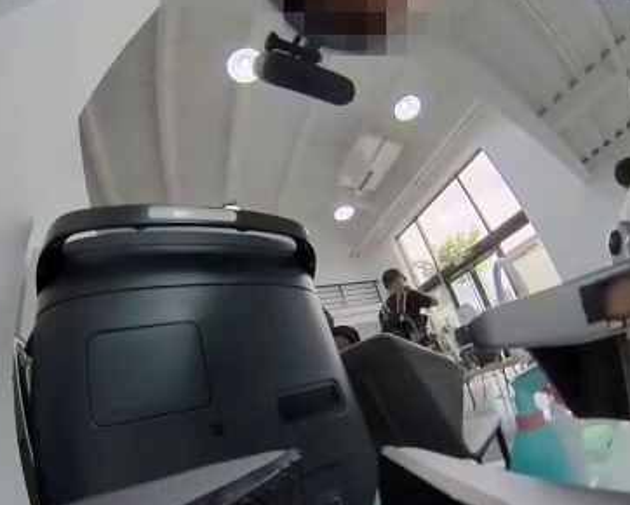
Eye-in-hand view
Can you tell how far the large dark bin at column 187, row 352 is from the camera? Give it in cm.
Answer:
31.2 centimetres
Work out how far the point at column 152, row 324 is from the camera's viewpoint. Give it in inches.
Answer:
12.5 inches
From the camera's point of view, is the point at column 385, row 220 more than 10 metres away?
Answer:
nope
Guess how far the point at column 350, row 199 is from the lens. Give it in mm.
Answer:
6996 millimetres
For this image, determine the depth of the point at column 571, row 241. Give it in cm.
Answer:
305.4 centimetres
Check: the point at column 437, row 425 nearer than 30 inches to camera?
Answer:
yep
